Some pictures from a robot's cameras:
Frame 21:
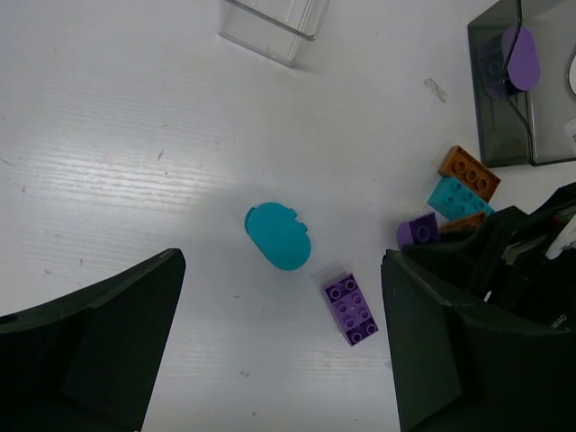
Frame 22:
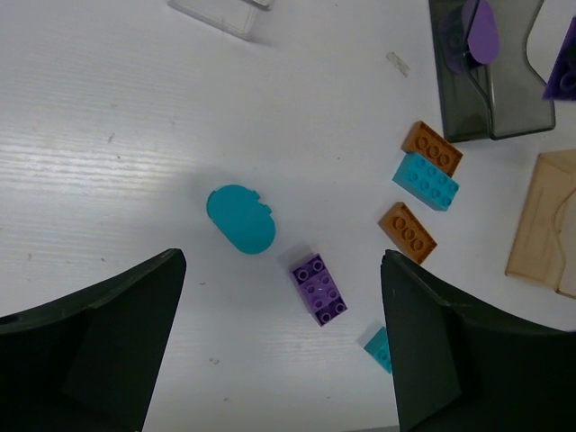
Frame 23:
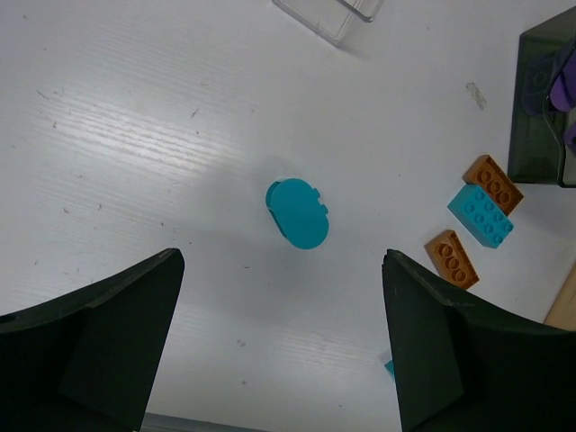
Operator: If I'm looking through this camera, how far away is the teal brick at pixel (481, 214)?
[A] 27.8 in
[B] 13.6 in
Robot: [B]
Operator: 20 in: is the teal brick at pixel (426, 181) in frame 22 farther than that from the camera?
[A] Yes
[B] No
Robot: [B]
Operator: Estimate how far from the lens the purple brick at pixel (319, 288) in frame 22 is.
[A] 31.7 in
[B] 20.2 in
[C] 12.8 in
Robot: [C]
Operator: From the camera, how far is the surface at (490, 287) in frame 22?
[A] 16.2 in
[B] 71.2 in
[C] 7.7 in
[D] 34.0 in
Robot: [A]
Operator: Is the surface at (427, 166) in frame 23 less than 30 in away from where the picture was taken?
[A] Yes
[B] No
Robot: [A]
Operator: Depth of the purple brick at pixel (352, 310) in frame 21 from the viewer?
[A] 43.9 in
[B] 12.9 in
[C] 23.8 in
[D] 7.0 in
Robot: [B]
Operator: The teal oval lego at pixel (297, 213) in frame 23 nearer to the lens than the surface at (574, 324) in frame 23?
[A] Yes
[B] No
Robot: [A]
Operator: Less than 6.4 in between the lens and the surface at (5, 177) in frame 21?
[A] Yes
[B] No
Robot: [B]
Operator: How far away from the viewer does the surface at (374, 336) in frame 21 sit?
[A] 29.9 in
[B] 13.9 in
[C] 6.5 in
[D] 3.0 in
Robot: [B]
